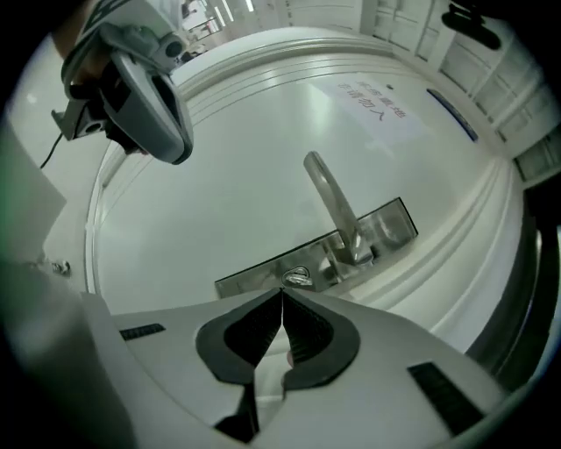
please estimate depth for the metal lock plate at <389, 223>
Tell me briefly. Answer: Roughly 6.6 inches.
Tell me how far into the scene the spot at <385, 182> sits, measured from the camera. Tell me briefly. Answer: About 7.3 inches from the camera.
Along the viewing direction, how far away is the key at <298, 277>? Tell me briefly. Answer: Looks like 6.7 inches.
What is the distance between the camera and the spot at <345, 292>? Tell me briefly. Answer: I'd estimate 6.2 inches.
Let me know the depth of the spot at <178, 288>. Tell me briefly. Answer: The depth is 8.0 inches.
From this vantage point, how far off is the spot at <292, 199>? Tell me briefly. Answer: The depth is 8.1 inches.
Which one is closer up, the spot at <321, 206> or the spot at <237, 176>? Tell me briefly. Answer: Going with the spot at <321, 206>.
